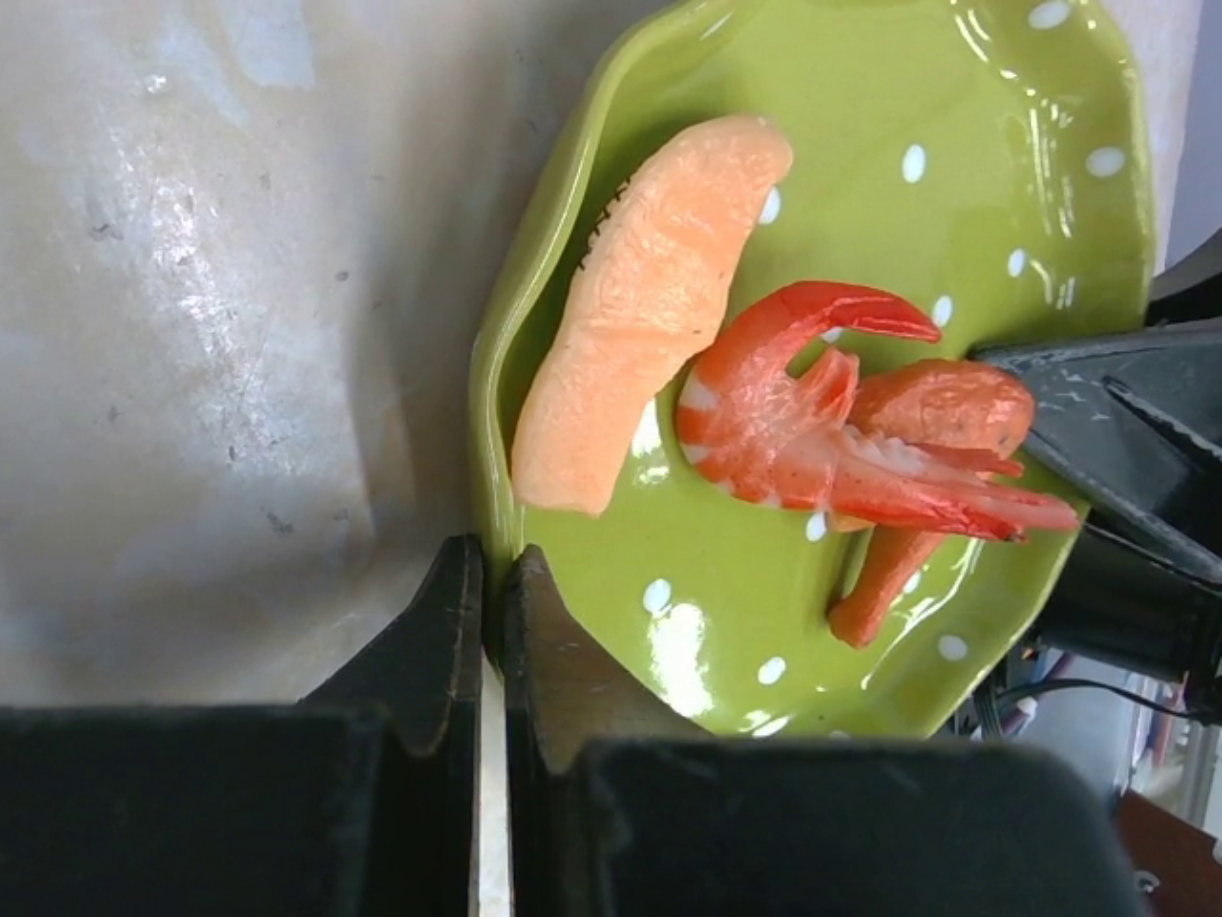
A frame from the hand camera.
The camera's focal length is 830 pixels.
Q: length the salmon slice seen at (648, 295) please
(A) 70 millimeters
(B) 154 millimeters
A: A
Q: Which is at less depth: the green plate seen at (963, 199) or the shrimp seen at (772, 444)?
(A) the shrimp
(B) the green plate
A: A
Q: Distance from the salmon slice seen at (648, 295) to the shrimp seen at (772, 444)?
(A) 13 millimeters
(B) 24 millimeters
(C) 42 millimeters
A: C
